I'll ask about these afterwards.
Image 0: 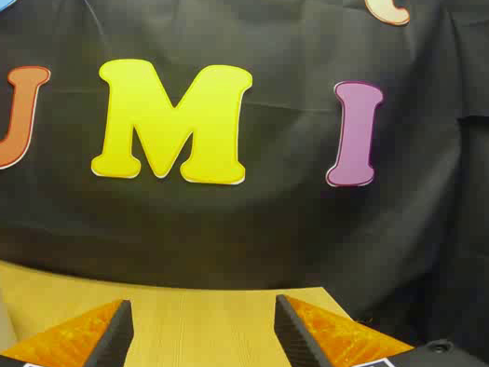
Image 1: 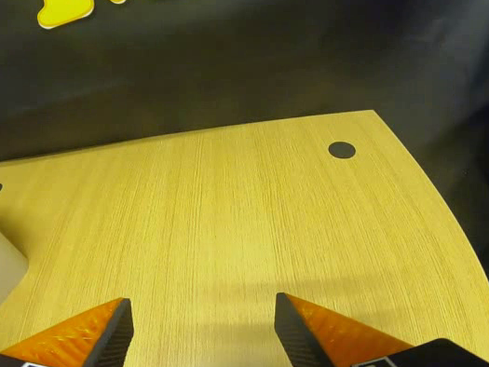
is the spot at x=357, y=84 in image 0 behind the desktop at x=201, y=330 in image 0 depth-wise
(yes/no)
yes

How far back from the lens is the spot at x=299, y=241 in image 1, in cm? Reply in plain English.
Roughly 41.4 cm from the viewpoint.

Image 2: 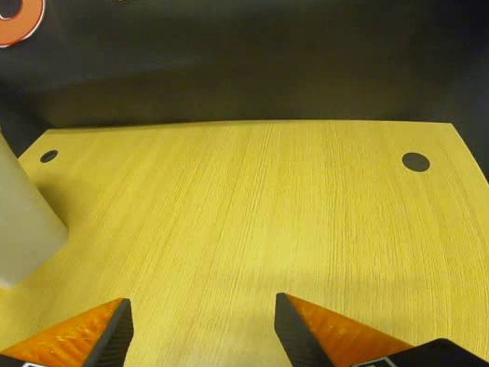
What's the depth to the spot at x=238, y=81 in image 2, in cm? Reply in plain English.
I'd estimate 52.8 cm.

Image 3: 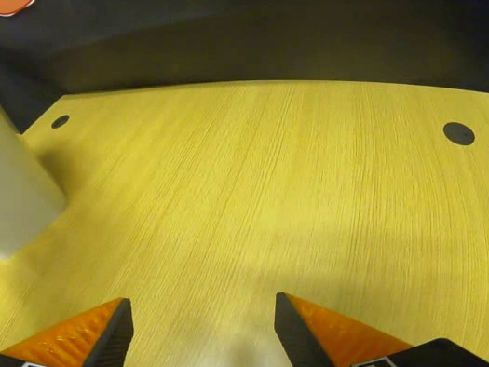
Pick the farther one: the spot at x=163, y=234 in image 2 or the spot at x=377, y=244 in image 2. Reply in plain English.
The more distant is the spot at x=163, y=234 in image 2.

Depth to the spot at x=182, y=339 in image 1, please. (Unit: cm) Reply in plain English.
About 31.3 cm.

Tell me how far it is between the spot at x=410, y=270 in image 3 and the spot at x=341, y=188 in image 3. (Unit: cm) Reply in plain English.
13.7 cm

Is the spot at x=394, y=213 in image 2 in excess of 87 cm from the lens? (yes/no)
no

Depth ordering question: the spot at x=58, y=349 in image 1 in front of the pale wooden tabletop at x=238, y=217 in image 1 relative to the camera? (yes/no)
yes

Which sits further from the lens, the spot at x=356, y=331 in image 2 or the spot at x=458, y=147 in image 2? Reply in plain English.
It would be the spot at x=458, y=147 in image 2.

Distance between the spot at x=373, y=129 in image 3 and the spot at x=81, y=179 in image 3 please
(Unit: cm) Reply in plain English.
About 46.6 cm.

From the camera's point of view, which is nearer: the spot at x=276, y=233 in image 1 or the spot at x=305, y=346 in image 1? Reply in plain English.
The spot at x=305, y=346 in image 1, I think.

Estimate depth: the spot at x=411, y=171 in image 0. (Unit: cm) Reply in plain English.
I'd estimate 79.3 cm.

